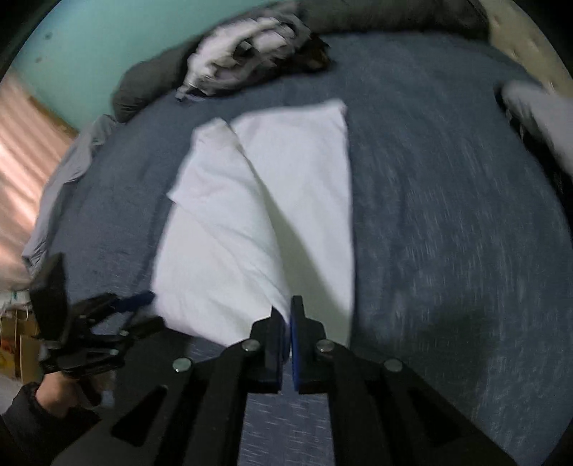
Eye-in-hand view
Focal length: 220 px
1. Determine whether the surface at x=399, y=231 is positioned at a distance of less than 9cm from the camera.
nope
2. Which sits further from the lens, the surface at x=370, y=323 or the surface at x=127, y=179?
The surface at x=127, y=179.
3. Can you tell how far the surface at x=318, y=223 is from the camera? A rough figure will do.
That's 22cm.
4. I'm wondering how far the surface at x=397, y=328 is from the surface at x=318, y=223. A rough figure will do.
About 12cm, straight-line.
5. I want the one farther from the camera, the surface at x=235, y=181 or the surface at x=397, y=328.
It would be the surface at x=235, y=181.
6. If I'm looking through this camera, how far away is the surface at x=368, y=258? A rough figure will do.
19cm, roughly.
